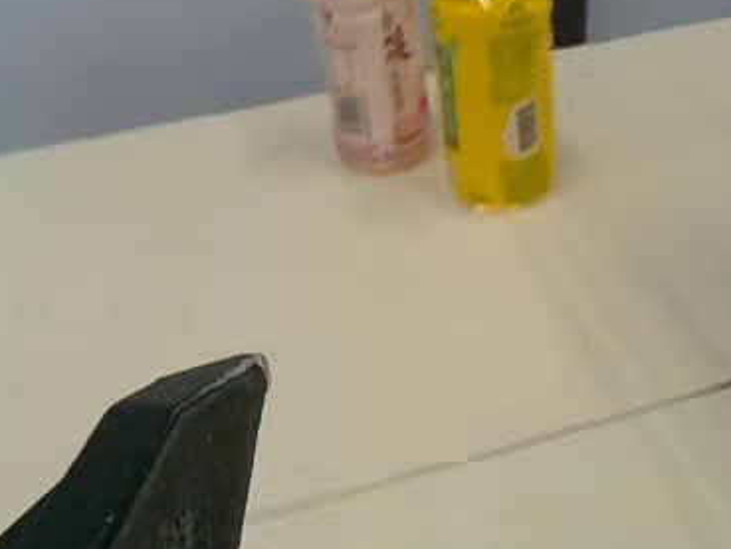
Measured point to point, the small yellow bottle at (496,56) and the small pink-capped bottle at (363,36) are 92mm apart.
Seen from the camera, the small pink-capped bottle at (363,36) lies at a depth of 439mm.
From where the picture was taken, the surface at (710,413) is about 284mm away.
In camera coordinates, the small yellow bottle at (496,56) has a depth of 378mm.
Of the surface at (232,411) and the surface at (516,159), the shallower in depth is the surface at (232,411).
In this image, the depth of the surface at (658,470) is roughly 267mm.
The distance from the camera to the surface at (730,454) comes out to 267mm.
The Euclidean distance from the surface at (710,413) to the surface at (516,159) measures 177mm.
